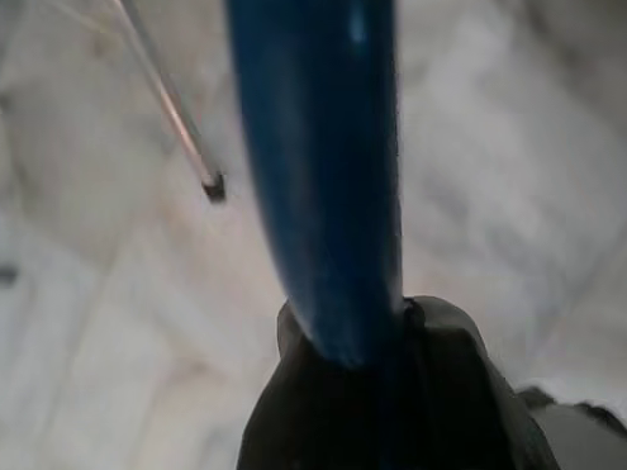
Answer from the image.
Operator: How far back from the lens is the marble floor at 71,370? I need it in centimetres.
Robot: 79.8 centimetres or so.
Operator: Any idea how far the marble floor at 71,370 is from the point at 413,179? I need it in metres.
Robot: Just about 0.595 metres.
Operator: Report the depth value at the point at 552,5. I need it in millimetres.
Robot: About 629 millimetres.
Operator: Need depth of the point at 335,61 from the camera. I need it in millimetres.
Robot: I'd estimate 64 millimetres.
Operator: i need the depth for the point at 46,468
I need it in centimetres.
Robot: It's about 80.6 centimetres away.
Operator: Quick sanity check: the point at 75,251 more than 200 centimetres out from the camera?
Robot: no
